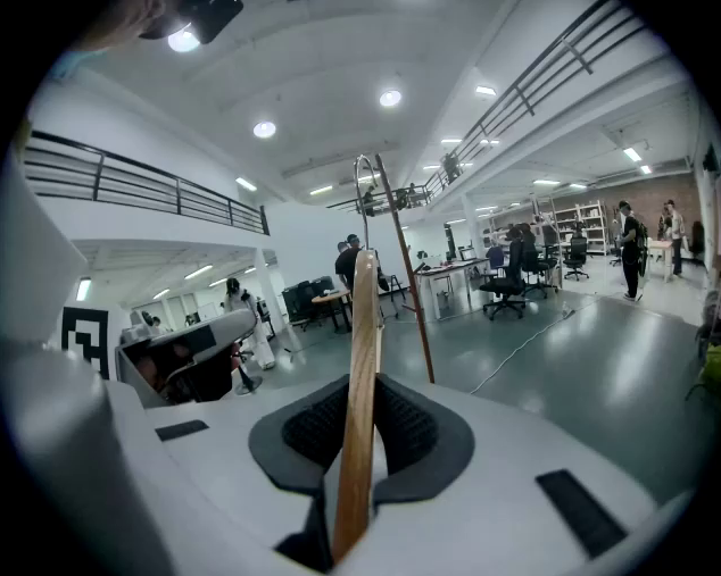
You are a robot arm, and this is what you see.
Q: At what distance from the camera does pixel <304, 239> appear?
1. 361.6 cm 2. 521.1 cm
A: 2. 521.1 cm
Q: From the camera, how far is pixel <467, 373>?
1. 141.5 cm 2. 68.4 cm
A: 1. 141.5 cm
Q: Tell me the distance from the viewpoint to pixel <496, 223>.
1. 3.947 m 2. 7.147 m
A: 1. 3.947 m
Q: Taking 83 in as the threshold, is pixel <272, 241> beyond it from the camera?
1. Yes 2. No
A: 1. Yes
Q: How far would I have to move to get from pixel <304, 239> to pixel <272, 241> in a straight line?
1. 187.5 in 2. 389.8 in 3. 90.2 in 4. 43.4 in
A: 4. 43.4 in
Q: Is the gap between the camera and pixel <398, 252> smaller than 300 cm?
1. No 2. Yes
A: 1. No
